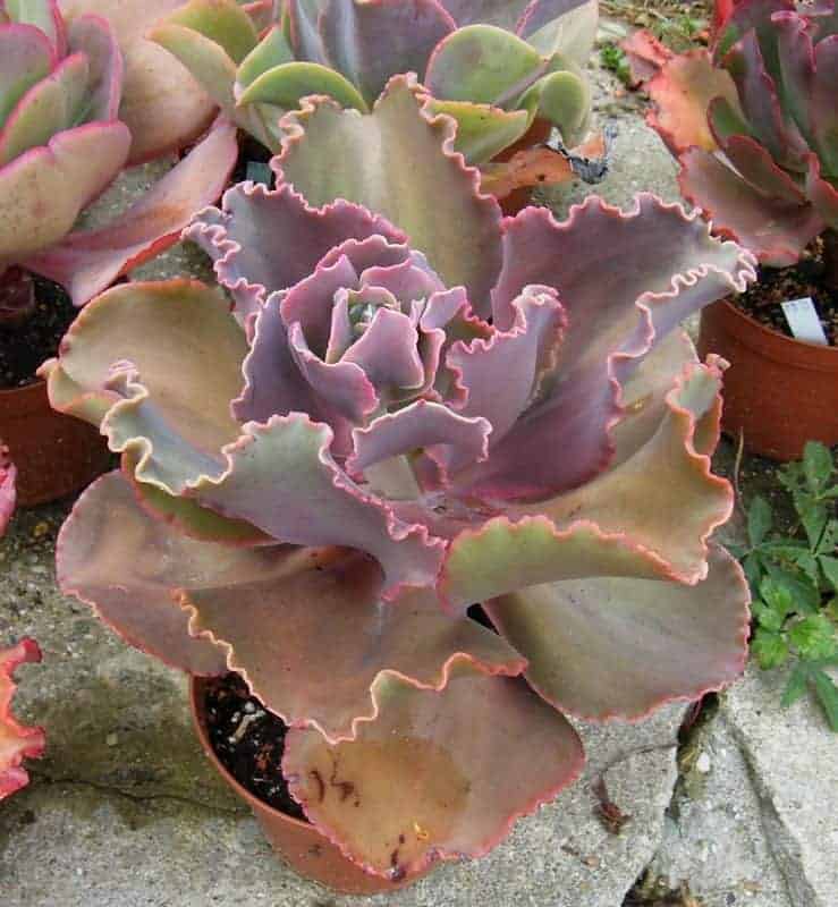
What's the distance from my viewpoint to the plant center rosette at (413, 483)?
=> 28.0 in
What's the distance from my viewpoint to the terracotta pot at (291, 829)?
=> 31.5 in
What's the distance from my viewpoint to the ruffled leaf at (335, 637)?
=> 27.2 in
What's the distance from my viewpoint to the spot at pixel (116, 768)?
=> 36.3 in
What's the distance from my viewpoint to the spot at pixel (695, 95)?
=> 41.3 in
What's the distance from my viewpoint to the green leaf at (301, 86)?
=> 33.4 in
